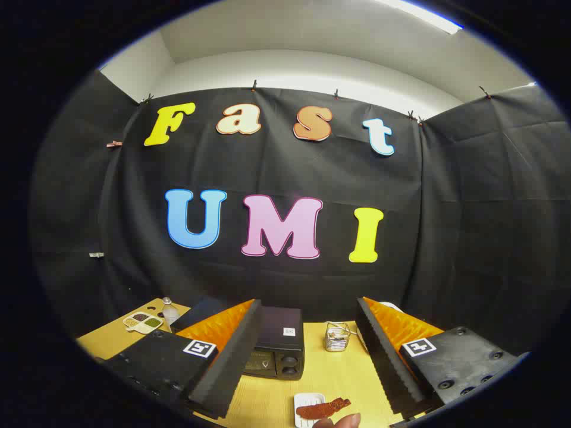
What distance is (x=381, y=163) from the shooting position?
0.89m

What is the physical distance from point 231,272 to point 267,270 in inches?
6.52

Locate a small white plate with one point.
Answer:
(304, 400)

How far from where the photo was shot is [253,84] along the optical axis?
36.35 inches

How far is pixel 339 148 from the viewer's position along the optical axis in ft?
2.90

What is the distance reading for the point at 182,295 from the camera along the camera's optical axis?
30.55 inches

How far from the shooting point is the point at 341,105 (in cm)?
91.2

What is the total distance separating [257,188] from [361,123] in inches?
27.45

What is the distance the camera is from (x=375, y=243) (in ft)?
2.77

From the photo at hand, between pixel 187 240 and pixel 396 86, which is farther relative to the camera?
pixel 396 86

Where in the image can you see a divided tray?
(143, 321)

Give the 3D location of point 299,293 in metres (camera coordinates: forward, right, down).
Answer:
(0.801, 0.055, 0.405)

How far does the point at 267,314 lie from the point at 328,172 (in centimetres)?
71.4

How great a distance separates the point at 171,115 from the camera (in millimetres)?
860

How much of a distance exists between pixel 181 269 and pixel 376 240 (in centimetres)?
94.2

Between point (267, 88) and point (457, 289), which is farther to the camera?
point (267, 88)

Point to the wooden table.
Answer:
(333,374)

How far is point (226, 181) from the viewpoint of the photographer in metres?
0.85

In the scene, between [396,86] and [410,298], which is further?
[396,86]

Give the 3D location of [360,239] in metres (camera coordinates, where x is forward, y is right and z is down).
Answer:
(0.840, 0.341, 0.132)
